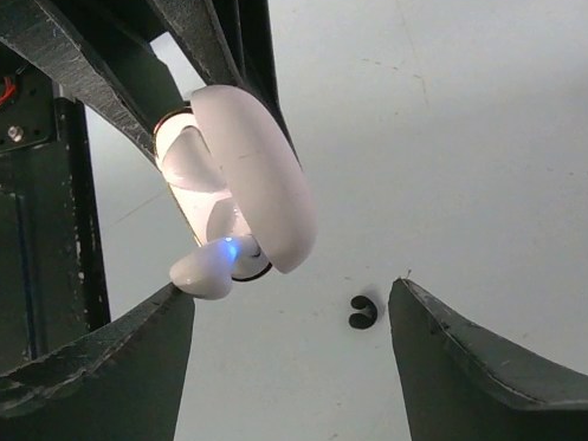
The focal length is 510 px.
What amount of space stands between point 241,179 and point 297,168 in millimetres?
16

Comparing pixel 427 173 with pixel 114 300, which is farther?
pixel 114 300

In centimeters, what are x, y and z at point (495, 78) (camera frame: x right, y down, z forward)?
(16.2, -11.4, 41.1)

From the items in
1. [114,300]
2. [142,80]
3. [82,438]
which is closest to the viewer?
[82,438]

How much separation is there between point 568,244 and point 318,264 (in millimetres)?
193

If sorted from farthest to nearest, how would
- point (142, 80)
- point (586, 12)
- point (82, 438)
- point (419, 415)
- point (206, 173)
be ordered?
point (586, 12) > point (142, 80) > point (206, 173) > point (419, 415) > point (82, 438)

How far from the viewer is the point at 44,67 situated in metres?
0.144

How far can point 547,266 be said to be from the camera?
387 mm

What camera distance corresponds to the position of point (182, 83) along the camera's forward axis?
1.555 ft

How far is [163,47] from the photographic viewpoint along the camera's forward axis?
48.2 centimetres

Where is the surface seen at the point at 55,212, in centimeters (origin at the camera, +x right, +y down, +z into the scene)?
(-22.7, -0.8, 48.1)

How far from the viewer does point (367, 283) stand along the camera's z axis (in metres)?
0.414

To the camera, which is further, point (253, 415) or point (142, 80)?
point (253, 415)

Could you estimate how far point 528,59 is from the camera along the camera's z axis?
40.7 cm

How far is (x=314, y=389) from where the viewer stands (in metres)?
0.414

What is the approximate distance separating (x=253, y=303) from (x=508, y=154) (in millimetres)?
240

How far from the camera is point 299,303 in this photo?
16.71 inches

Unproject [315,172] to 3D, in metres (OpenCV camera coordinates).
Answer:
(0.018, -0.041, 0.434)

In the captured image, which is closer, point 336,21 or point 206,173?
point 206,173

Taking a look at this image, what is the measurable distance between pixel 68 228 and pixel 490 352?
1.508ft

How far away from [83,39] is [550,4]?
395 millimetres

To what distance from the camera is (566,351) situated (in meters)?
0.377

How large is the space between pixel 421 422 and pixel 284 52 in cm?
39.3
